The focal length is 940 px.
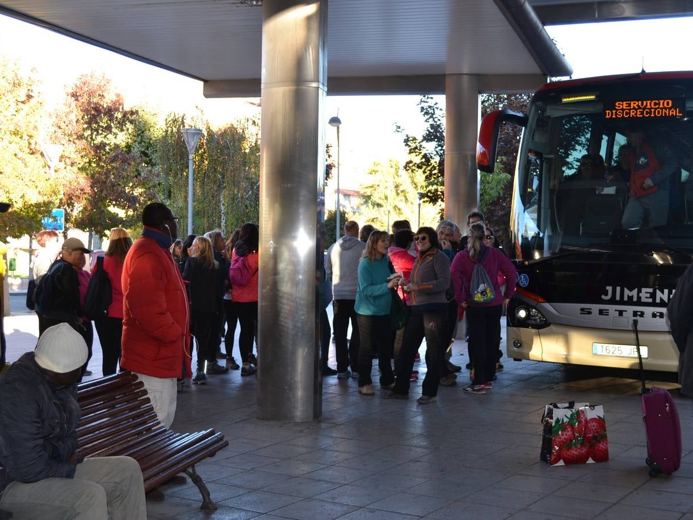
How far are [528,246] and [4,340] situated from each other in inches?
274

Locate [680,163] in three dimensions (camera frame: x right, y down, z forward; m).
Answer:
(3.70, -1.07, 10.37)

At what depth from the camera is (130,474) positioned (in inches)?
193

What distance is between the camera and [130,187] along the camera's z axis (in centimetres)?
4522

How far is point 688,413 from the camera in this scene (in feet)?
32.1

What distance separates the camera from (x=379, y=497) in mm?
6516

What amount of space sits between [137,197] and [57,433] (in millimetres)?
41038

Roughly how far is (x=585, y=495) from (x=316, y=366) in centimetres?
353

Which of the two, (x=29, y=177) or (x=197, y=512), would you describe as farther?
(x=29, y=177)

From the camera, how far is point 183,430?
874 cm

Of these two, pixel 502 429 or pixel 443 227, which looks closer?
pixel 502 429

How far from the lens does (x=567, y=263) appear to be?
35.2 feet

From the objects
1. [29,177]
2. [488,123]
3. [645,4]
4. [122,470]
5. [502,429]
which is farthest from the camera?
[29,177]

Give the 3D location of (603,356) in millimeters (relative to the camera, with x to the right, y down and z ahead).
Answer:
(2900, 1090, 10547)

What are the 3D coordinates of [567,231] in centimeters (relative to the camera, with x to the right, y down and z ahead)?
(254, -32, 1078)

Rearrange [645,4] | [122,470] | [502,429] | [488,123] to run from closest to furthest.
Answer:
[122,470] → [502,429] → [488,123] → [645,4]

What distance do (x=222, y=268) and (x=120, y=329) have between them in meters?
1.97

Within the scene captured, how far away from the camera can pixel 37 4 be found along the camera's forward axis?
43.0 ft

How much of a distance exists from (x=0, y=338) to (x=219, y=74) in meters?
14.3

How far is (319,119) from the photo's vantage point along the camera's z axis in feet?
31.1

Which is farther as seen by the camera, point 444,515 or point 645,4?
point 645,4

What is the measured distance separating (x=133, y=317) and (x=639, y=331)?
237 inches

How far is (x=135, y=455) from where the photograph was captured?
5684mm
